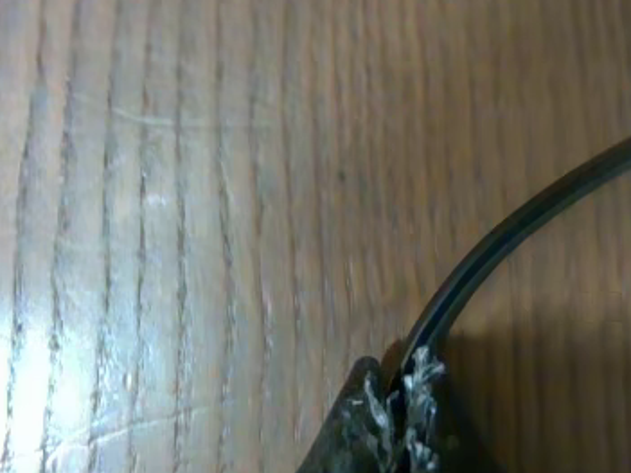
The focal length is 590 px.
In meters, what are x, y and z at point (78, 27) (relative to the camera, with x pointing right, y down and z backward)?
(-0.043, -0.038, -0.110)

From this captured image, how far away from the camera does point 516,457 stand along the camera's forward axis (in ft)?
0.31

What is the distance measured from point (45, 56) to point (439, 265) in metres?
0.08

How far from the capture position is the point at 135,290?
0.10m

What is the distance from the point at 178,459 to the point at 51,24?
8.0cm

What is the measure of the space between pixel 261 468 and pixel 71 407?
0.03m

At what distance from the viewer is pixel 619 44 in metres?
0.10

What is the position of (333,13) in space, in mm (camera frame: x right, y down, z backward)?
(3, -40, -103)

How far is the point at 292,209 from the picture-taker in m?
0.10

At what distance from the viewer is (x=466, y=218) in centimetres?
9.8

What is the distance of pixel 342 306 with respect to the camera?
100mm

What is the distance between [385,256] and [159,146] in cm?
4.4

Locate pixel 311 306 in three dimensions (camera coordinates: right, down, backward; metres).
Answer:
(0.000, 0.012, -0.101)

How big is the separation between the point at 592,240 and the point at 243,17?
7.3 cm

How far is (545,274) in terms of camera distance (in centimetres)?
9.6

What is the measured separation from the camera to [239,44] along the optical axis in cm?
10.5

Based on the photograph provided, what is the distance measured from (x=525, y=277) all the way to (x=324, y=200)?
0.04 metres

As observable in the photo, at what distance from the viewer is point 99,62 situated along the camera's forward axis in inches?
4.27

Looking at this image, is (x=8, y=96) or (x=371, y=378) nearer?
(x=371, y=378)
